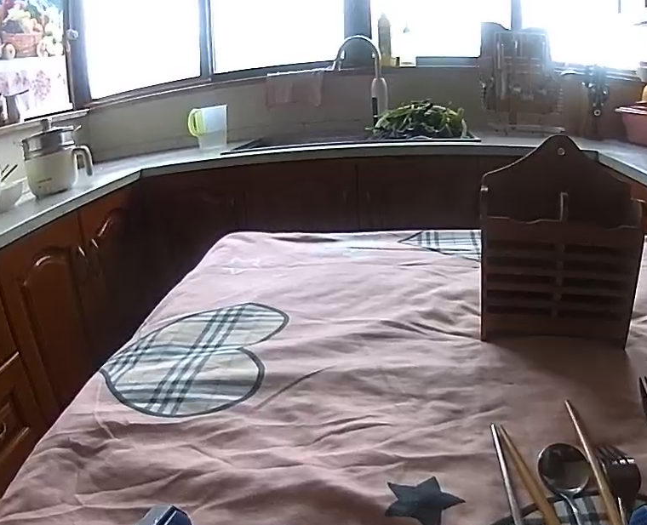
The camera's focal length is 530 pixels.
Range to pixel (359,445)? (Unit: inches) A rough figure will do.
13 inches.
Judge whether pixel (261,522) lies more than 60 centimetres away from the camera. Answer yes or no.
No.
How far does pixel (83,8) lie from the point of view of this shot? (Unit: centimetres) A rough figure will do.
217 centimetres.
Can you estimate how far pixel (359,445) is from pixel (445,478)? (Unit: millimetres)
64 millimetres.
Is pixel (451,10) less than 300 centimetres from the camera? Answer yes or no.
Yes.
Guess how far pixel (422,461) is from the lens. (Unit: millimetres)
308 millimetres.
